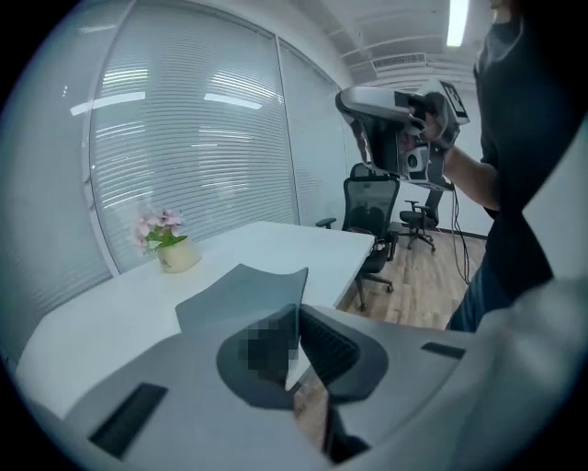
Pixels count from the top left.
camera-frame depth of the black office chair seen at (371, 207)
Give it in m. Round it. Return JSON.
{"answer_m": 1.09}

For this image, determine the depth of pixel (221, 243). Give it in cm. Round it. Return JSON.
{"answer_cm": 50}

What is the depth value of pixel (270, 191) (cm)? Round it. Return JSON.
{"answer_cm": 82}

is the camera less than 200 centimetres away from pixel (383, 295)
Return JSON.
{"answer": true}

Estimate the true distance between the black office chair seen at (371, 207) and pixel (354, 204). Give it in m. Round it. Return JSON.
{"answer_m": 0.16}

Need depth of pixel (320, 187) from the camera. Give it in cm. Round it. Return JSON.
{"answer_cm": 120}

